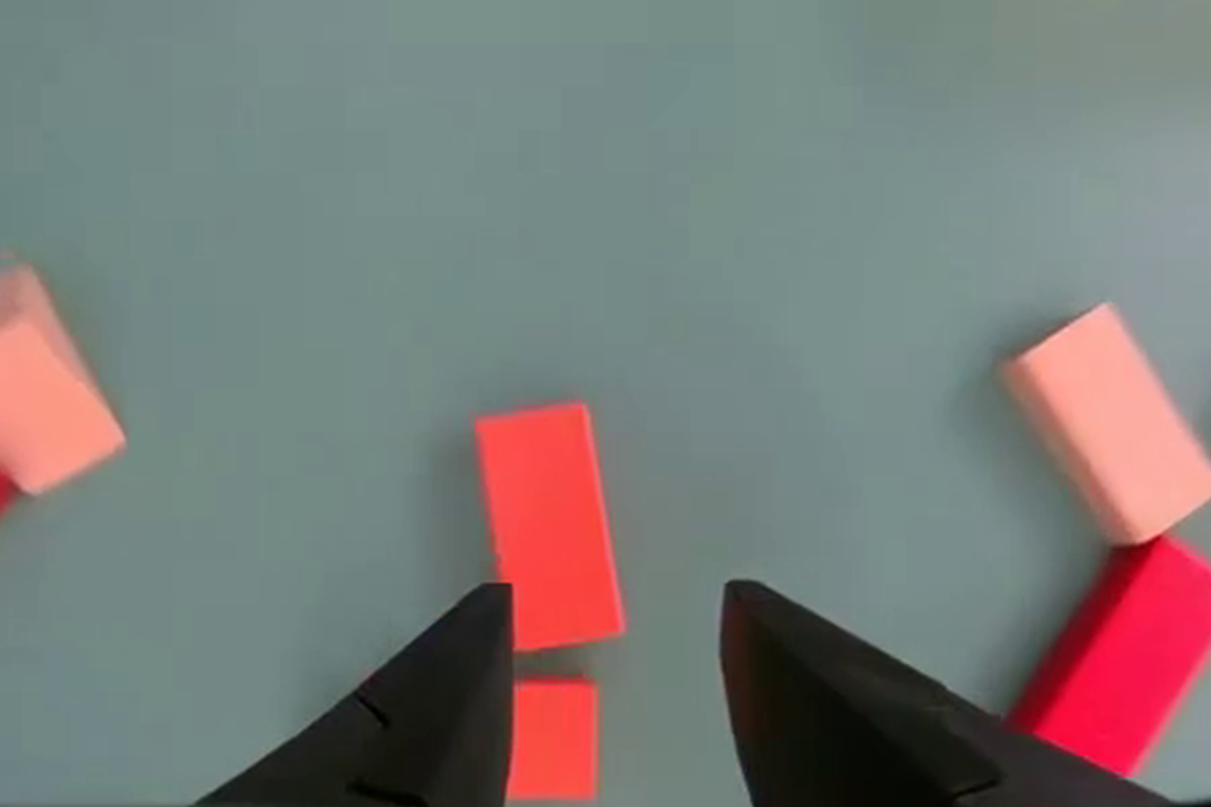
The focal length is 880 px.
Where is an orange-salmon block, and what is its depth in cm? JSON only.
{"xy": [1085, 387], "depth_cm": 23.9}
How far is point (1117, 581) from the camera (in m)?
0.240
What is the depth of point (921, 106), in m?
0.260
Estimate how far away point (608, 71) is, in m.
0.255
